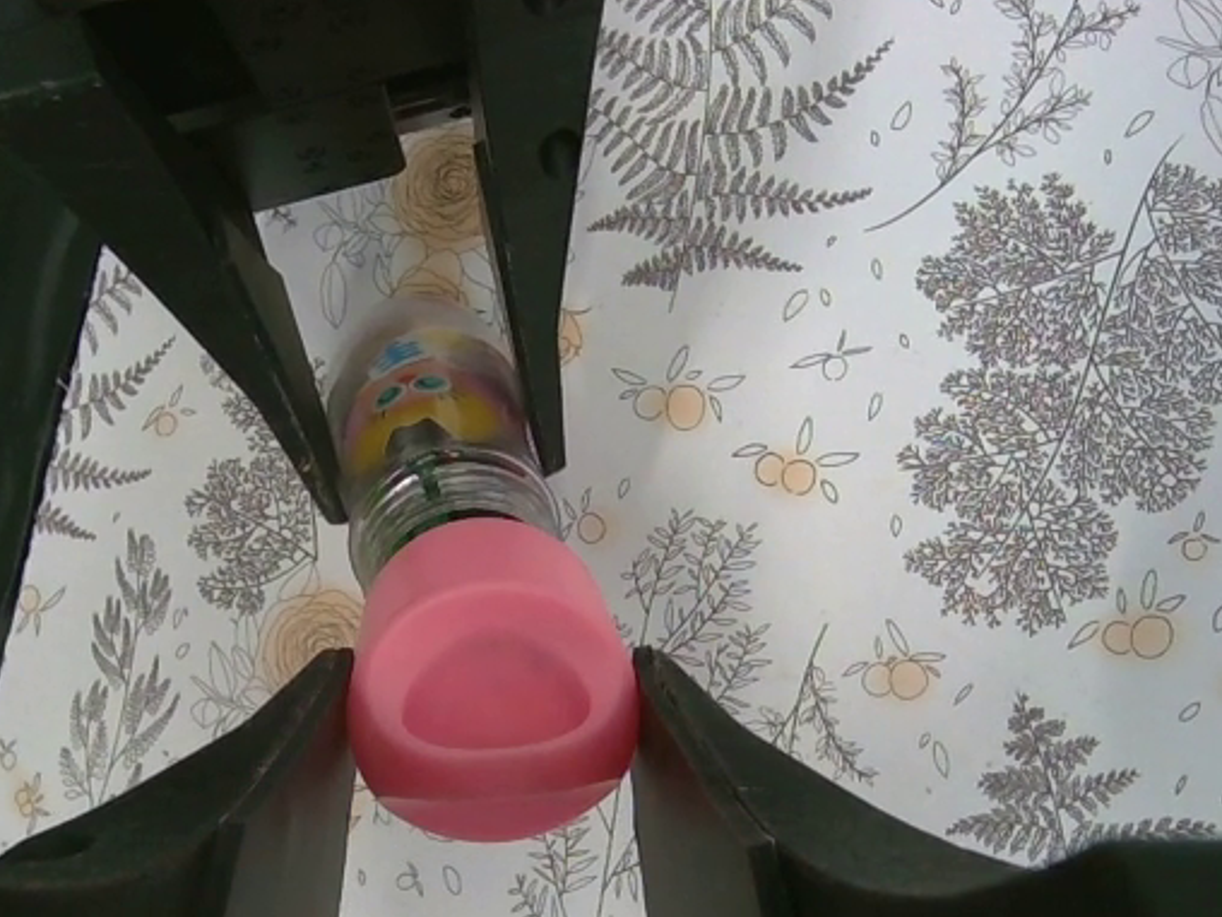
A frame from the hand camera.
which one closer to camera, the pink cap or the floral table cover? The pink cap
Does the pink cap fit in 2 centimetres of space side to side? No
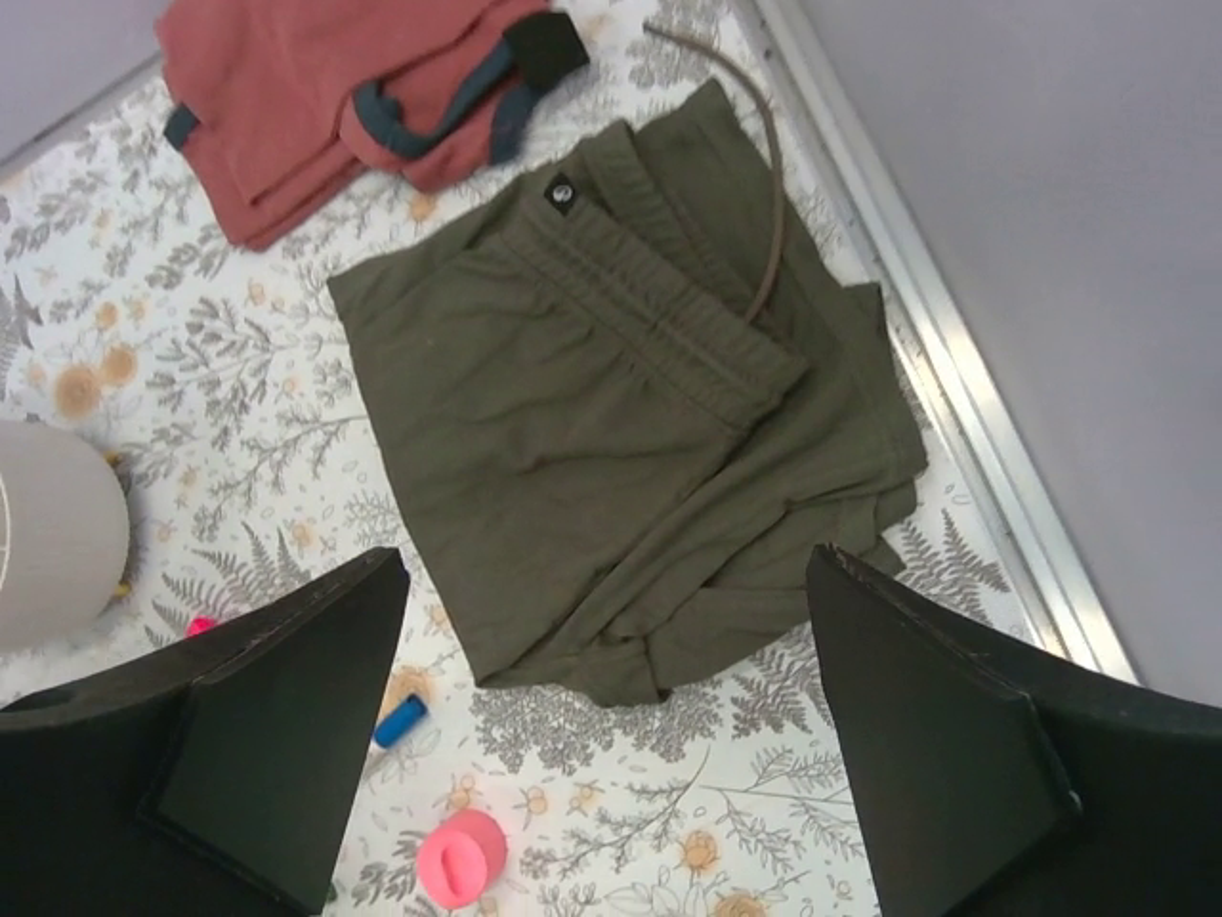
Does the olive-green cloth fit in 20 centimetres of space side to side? No
